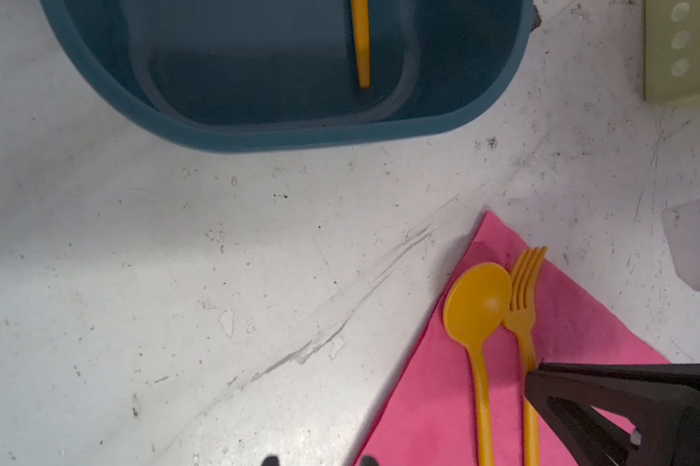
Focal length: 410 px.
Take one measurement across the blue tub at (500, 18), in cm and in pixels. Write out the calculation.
True size: about 15.8 cm
Opposite edges: (49, 23), (533, 23)
Apparent size = 533 - 49 = 484 px
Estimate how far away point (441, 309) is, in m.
0.221
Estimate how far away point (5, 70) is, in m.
0.159
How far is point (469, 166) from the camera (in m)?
0.226
